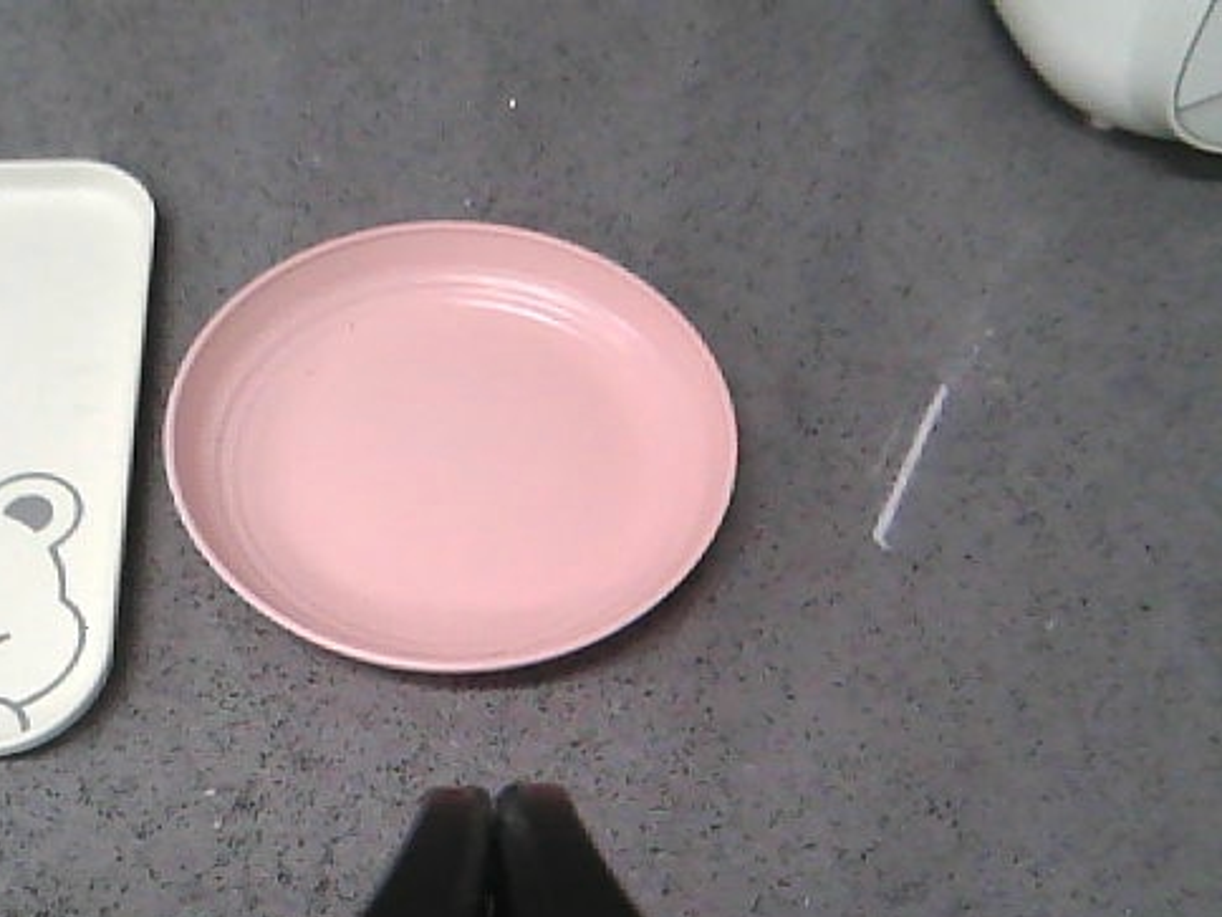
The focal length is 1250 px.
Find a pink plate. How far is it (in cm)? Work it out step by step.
Pixel: (455, 443)
Edges: (165, 447), (735, 447)
Span in pixels = 735 - 165 = 570 px
True span ≈ 19.6 cm
Depth = focal length × true span / span in pixels = 1250 × 19.6 / 570 = 43.0 cm
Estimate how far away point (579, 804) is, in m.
0.389
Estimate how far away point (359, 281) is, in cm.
48.5
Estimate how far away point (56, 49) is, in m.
0.587
